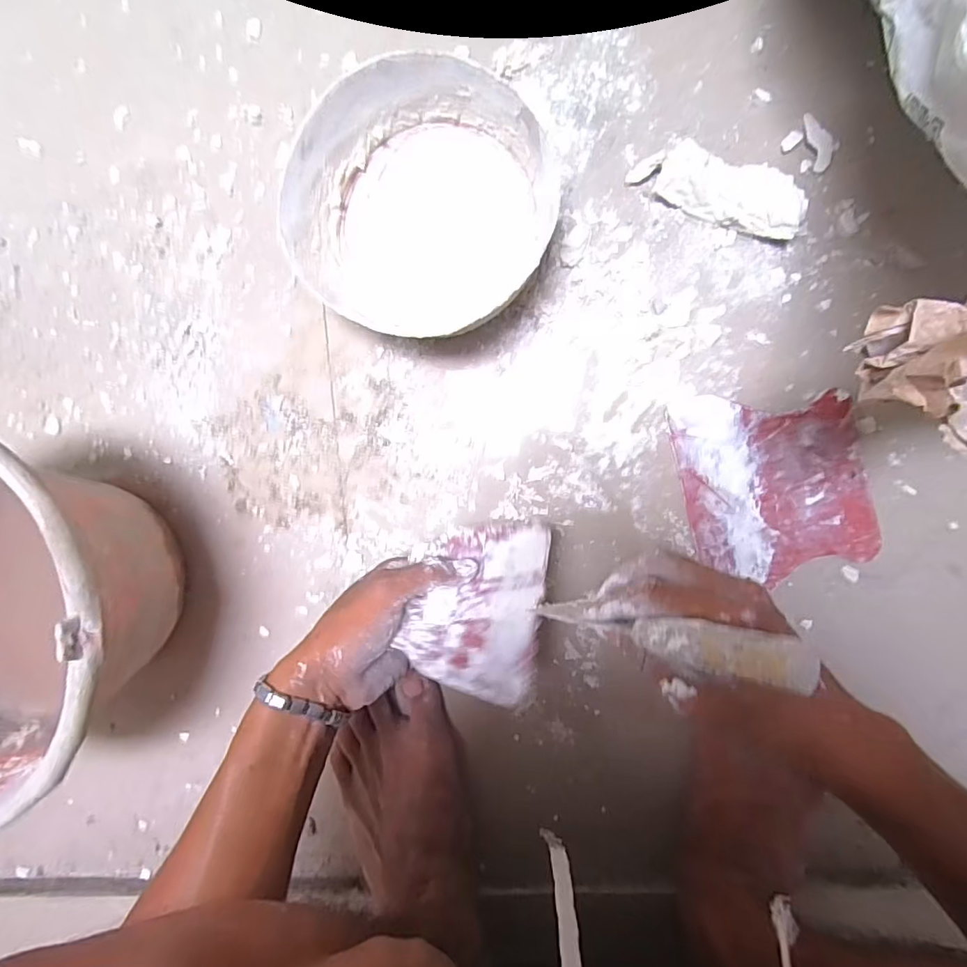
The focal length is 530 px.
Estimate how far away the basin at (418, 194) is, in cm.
39.5
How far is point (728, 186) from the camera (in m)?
0.38
